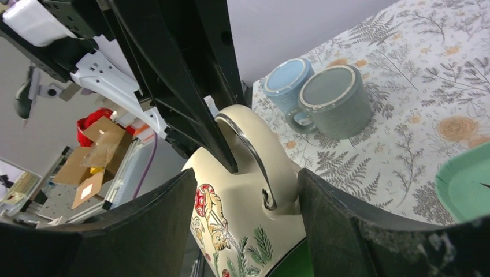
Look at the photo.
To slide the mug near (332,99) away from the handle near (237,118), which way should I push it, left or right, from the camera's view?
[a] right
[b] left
a

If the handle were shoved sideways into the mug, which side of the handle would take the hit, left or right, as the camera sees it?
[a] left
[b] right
b

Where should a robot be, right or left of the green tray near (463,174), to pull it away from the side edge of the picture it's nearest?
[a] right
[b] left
b

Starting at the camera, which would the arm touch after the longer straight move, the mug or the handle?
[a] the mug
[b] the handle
a

